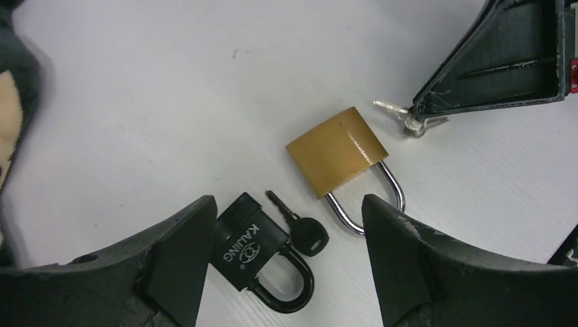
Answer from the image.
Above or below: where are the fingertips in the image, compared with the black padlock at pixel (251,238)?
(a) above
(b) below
a
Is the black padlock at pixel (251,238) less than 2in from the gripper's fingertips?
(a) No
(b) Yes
a
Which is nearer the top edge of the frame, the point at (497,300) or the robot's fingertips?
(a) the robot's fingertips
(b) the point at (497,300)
a
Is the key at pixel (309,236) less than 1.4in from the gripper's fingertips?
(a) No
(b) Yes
a
